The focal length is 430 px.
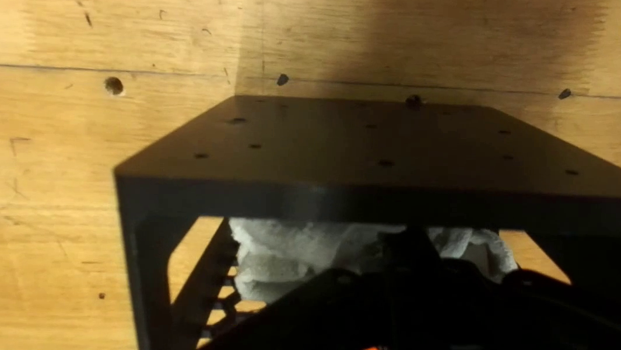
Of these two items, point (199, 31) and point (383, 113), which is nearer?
point (383, 113)

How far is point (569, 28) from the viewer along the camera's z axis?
0.210 metres

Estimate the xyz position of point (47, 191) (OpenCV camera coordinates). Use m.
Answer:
(-0.154, 0.010, 0.257)

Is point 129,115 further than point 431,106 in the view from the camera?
Yes

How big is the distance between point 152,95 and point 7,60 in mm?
77

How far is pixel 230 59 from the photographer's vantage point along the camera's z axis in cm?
22.6

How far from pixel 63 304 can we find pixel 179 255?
3.46 inches

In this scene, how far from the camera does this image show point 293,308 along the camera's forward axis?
106mm

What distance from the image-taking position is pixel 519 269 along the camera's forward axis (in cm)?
12.3

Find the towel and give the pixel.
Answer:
(286, 251)

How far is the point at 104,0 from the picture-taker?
0.222 m

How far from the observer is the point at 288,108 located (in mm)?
201

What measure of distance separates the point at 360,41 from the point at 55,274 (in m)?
0.234

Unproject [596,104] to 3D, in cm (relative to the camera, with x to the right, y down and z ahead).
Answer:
(15.0, -3.7, 22.0)

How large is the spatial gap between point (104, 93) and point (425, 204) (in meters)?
0.200

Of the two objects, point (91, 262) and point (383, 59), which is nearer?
point (383, 59)

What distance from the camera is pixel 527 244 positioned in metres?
0.247

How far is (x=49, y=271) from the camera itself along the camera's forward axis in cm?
27.4
